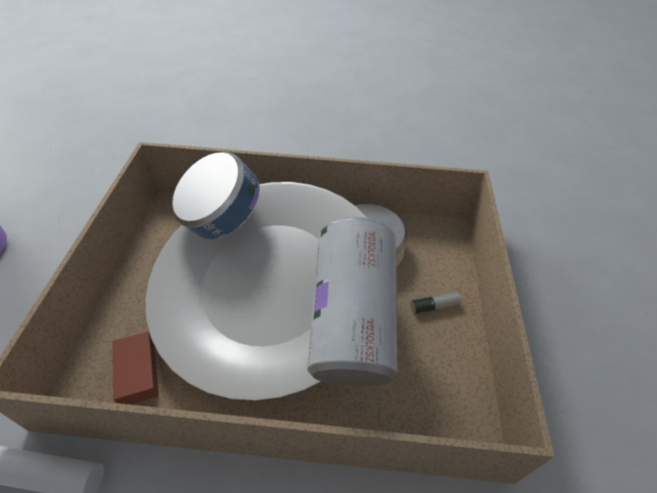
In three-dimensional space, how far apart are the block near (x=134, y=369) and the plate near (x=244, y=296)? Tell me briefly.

Just about 4.4 in.

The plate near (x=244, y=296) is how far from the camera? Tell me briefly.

About 16.2 in from the camera.

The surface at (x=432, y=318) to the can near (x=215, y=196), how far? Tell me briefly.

Close to 9.7 in.

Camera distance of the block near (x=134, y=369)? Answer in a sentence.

I'd estimate 14.8 in.

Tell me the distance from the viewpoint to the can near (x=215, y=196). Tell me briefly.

Maybe 15.8 in.

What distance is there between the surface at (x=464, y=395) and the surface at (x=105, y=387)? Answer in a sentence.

They're about 12.5 in apart.

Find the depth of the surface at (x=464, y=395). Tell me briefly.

Around 15.2 in.

